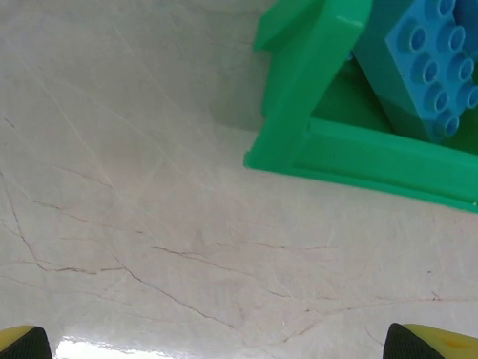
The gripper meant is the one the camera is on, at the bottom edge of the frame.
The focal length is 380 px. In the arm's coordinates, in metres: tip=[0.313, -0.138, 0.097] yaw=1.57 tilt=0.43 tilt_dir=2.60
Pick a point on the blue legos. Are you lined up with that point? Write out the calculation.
Blue legos: pixel (434, 59)
Going straight down, the gripper lands at: (175, 267)
Offset right in the image ≈ 0.093 m
Offset up in the image ≈ 0.084 m
Image right, in the arm's axes = (cos(yaw), sin(yaw)) = (cos(1.57), sin(1.57)) = (0.001, 1.000)
Image up, in the arm's axes = (-sin(yaw), cos(yaw)) = (-1.000, 0.001)
Move = offset right · image right + offset up · image up = 0.093 · (0.001, 1.000) + 0.084 · (-1.000, 0.001) = (-0.084, 0.093) m
Goal = tip + move = (0.313, -0.138) + (-0.084, 0.093) = (0.229, -0.045) m
Distance to move = √((-0.084)² + 0.093²) = 0.125 m
Lined up (within 0.02 m)? 0.125 ≥ 0.02, so no
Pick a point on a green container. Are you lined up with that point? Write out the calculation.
Green container: pixel (363, 156)
Going straight down, the gripper lands at: (175, 267)
Offset right in the image ≈ 0.065 m
Offset up in the image ≈ 0.048 m
Image right, in the arm's axes = (cos(yaw), sin(yaw)) = (cos(1.57), sin(1.57)) = (0.001, 1.000)
Image up, in the arm's axes = (-sin(yaw), cos(yaw)) = (-1.000, 0.001)
Move = offset right · image right + offset up · image up = 0.065 · (0.001, 1.000) + 0.048 · (-1.000, 0.001) = (-0.048, 0.065) m
Goal = tip + move = (0.313, -0.138) + (-0.048, 0.065) = (0.265, -0.073) m
Distance to move = √((-0.048)² + 0.065²) = 0.081 m
Lined up (within 0.02 m)? 0.081 ≥ 0.02, so no
